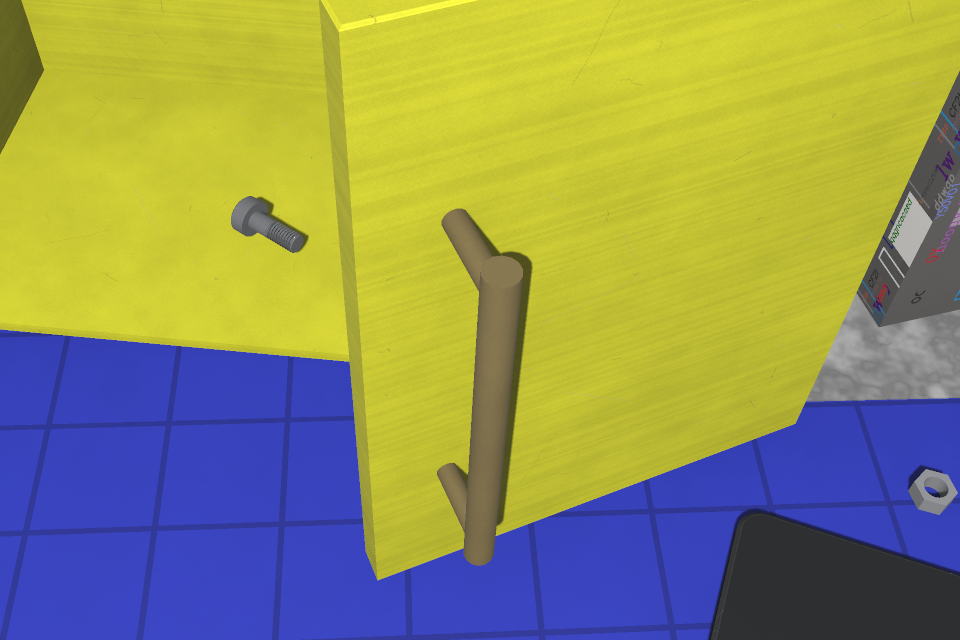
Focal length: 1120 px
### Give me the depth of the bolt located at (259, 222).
Approximately 21.7 inches.

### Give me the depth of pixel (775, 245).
Approximately 15.2 inches.

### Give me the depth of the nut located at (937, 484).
Approximately 19.3 inches.

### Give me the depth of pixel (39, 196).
Approximately 22.6 inches.

